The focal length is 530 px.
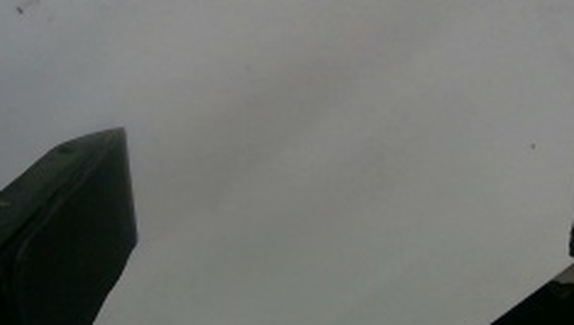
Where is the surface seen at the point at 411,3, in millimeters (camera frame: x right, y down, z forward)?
(50, -64, 209)

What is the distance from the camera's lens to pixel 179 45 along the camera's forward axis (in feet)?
0.685

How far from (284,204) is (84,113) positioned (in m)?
0.088

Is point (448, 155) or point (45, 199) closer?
point (45, 199)

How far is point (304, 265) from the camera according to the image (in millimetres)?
226

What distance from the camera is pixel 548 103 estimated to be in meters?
0.218

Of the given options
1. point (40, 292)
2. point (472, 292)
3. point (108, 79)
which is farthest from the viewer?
point (472, 292)

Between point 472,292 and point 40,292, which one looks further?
point 472,292

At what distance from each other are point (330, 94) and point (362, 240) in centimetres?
6.3

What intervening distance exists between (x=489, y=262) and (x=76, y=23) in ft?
0.646

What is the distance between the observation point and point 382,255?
0.227 meters

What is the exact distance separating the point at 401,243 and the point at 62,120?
0.485 feet

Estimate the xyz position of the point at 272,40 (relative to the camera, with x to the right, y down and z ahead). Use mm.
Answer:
(-6, -49, 210)

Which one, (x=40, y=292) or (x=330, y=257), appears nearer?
(x=40, y=292)

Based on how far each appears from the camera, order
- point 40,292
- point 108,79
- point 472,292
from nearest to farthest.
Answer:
point 40,292 < point 108,79 < point 472,292

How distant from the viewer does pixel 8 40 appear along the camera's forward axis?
0.678 feet

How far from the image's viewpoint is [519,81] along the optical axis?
0.216m

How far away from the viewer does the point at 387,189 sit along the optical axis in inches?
8.73

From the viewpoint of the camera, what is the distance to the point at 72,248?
3.00 inches

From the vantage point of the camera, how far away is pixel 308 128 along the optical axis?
216 mm

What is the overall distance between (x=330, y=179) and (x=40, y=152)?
11.8cm

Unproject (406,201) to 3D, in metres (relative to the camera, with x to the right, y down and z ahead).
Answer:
(0.050, 0.016, 0.223)

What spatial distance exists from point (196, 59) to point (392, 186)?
0.313ft
